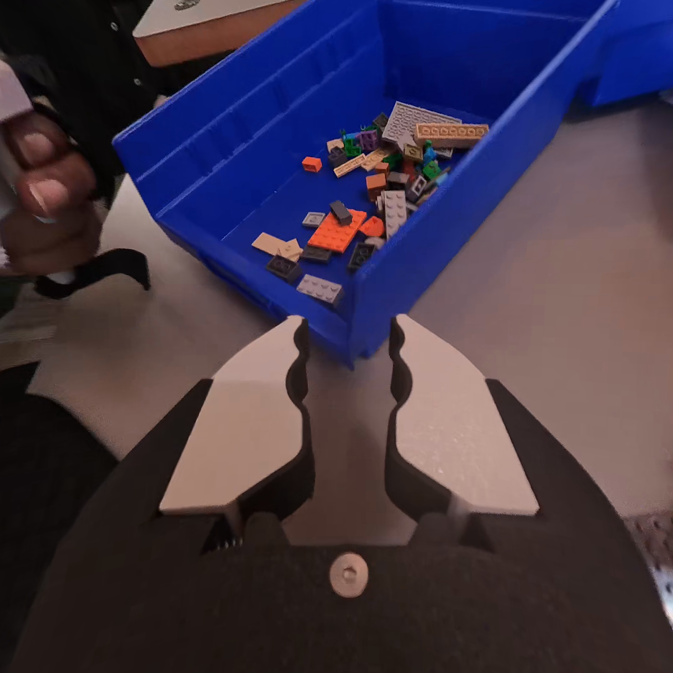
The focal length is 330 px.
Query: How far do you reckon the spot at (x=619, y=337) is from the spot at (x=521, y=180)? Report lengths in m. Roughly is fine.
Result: 0.15 metres.
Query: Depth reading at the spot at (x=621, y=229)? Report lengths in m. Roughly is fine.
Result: 0.23 metres.
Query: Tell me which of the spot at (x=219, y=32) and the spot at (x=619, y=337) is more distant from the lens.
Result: The spot at (x=219, y=32).
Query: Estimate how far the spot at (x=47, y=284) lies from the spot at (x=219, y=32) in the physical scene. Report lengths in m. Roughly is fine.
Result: 0.40 metres.
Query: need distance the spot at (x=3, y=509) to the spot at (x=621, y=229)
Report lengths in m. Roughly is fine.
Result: 0.44 metres.
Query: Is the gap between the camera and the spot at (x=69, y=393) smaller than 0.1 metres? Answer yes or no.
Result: No.
